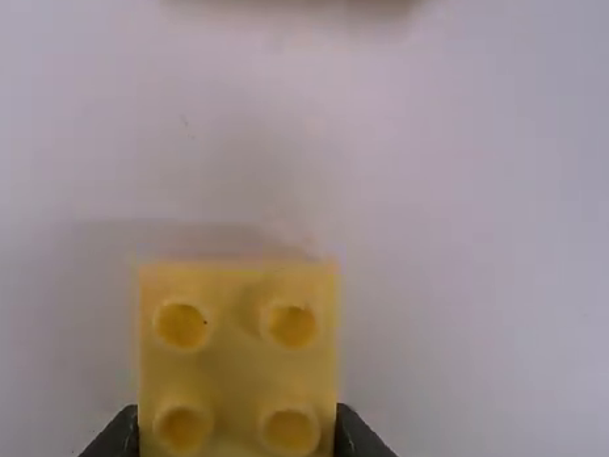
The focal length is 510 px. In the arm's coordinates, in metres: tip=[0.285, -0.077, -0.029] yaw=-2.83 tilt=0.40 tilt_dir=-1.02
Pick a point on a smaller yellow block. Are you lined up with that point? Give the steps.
Smaller yellow block: pixel (236, 381)
Going straight down, the gripper lands at: (234, 433)
Gap right in the picture ≈ 0.002 m
Gap up in the picture ≈ 0.015 m
Picture right, in the arm's axes = (cos(yaw), sin(yaw)) = (cos(-2.83), sin(-2.83)) = (-0.952, -0.307)
Picture up, in the arm's axes = (-sin(yaw), cos(yaw)) = (0.307, -0.952)
Move = gap right × picture right + gap up × picture up = 0.002 × (-0.952, -0.307) + 0.015 × (0.307, -0.952) = (0.003, -0.015) m
New position = tip + move = (0.285, -0.077) + (0.003, -0.015) = (0.288, -0.092) m
Distance to move = √(0.003² + (-0.015)²) = 0.015 m
Lined up (within 0.02 m)? 0.015 < 0.02, so yes
